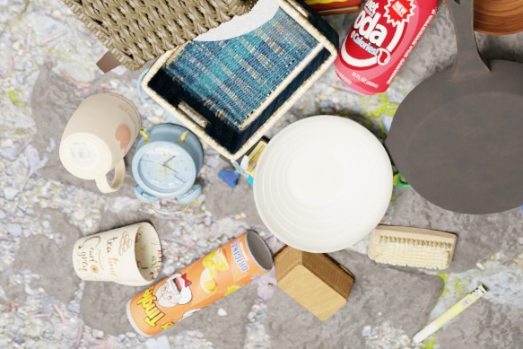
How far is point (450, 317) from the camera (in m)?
1.176
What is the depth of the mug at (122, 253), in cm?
113.7
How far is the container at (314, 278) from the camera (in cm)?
113.4
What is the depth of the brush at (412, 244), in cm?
111.8
